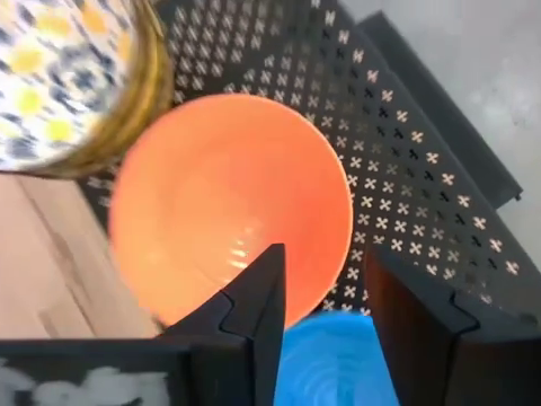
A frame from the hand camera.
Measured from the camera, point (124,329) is 39.2 cm away.
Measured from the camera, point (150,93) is 19.0 cm away.
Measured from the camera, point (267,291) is 7.4 cm away.
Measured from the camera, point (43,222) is 41.7 cm away.
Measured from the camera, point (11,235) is 42.3 cm away.
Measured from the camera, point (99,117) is 17.0 cm away.
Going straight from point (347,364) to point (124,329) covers 27.5 cm.
